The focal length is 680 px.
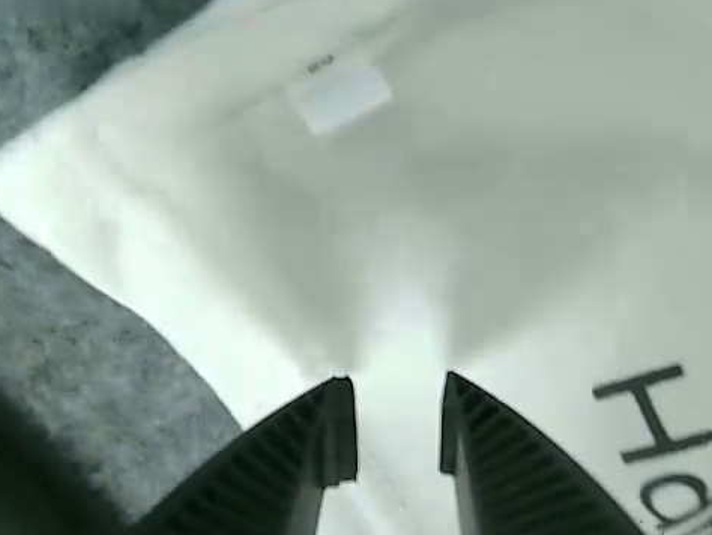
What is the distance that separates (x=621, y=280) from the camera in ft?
0.477

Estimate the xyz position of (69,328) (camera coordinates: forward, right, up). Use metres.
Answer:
(0.145, -0.059, -0.013)

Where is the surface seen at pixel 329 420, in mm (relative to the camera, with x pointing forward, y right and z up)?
(130, -5, -29)

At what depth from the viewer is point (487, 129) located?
0.135m

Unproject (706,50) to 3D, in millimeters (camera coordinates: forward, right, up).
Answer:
(121, 64, 39)

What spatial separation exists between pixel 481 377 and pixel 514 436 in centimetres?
3.6

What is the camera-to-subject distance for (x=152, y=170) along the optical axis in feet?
0.467

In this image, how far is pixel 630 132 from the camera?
132mm

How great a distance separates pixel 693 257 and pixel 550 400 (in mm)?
45

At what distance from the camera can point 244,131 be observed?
0.456ft

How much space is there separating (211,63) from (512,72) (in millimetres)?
56

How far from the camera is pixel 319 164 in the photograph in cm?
14.0

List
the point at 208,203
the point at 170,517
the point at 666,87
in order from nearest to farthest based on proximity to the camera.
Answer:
the point at 170,517
the point at 666,87
the point at 208,203

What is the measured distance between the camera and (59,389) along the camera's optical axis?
0.493 feet

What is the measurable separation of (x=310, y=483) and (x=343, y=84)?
75 mm

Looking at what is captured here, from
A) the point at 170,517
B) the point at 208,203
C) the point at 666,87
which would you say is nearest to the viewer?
the point at 170,517

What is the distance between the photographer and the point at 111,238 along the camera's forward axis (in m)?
0.146

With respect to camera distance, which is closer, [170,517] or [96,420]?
[170,517]

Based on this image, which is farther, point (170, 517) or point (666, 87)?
point (666, 87)

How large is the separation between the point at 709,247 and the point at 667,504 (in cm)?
6.7

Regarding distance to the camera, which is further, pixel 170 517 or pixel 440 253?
pixel 440 253

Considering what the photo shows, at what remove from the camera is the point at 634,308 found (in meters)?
0.147

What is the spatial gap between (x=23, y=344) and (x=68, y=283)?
0.060 feet
